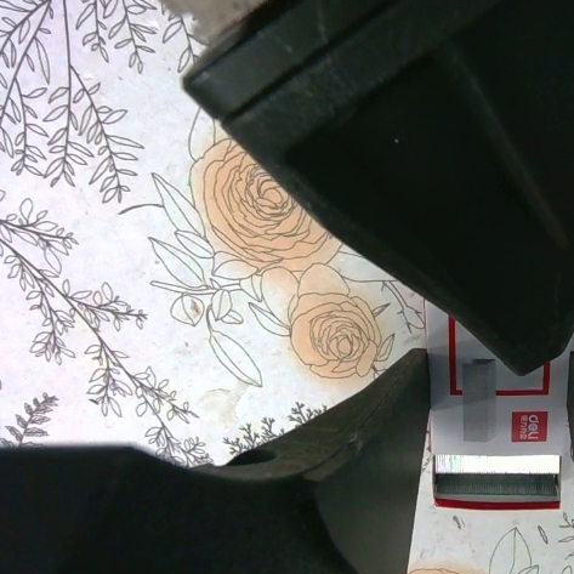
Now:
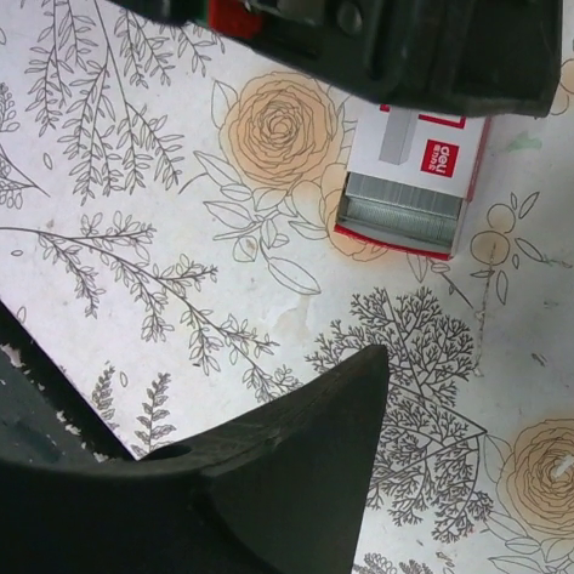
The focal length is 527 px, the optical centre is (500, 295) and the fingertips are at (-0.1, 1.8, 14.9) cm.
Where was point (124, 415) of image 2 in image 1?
out of view
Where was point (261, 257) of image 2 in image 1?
[204, 326]
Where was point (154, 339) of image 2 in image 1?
[47, 357]
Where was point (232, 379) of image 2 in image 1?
[133, 429]
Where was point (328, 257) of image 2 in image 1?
[282, 357]
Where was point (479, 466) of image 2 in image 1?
out of view
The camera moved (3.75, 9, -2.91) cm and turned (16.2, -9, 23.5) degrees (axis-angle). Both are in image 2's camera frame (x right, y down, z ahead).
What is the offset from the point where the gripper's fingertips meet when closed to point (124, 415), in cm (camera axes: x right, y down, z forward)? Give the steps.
Match in image 1: out of view, so can't triangulate
Depth by eye ≈ 17.8 cm
Right of the camera ≈ -12.9 cm
Down from the camera ≈ 4.1 cm
Offset = (right, down, depth) − fingertips = (-12.9, 4.1, 17.8) − (-0.1, 1.8, 14.9) = (-12.8, 2.3, 2.9) cm
Would closing now pinch that exact spot? no
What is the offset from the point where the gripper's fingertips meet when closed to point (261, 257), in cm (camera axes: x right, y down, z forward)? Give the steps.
Match in image 1: (204, 326)
Lens distortion: small
With the camera's turn undone = (204, 326) rotated by (-16.2, 9, -23.5) degrees = (350, 575)
Shift in y = 575 − 257 = 318 px
Pixels from centre = 575 − 295 = 280 px
Depth = (focal length × move down − pixels from centre × move ahead) / shift = (527 × 9 − 280 × (-2.91)) / 318 = (4743 − (-814.8)) / 318 = 5557.8 / 318 = 17.5 cm
Right of the camera = (x − centre x) × depth / focal length = (261 − 500) × 17.5 / 527 = -7.9 cm
Down from the camera = (y − centre y) × depth / focal length = (257 − 295) × 17.5 / 527 = -1.3 cm
Offset = (right, down, depth) − fingertips = (-7.9, -1.3, 17.5) − (-0.1, 1.8, 14.9) = (-7.8, -3.1, 2.6) cm
Would closing now pinch that exact spot? no
